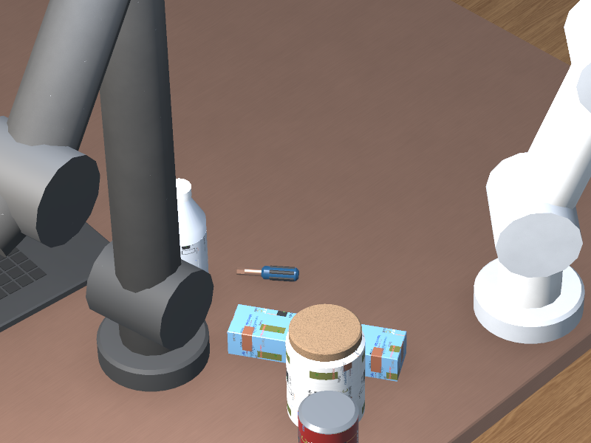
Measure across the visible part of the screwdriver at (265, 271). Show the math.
Real size: about 7.6 cm
Edge pixels: (236, 270), (298, 274)
Size in the image = sqrt((298 - 236)^2 + (274 - 270)^2) = 62 px
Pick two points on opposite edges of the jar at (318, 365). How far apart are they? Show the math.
Real size: about 8.7 cm
Edge pixels: (286, 365), (364, 365)
Size in the image = 364 - 286 = 78 px
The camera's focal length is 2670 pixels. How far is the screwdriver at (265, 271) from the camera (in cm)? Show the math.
Distance from the camera = focal length * real size / size in the image = 2670 * 7.6 / 62 = 327.3 cm
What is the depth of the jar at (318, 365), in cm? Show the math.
Distance from the camera = focal length * real size / size in the image = 2670 * 8.7 / 78 = 297.8 cm
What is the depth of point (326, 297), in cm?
320.7
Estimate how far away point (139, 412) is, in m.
3.065
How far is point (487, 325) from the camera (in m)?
3.149
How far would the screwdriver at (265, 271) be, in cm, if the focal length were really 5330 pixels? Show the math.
Distance from the camera = focal length * real size / size in the image = 5330 * 7.6 / 62 = 653.4 cm
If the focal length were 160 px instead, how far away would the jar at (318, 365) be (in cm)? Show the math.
Distance from the camera = focal length * real size / size in the image = 160 * 8.7 / 78 = 17.8 cm
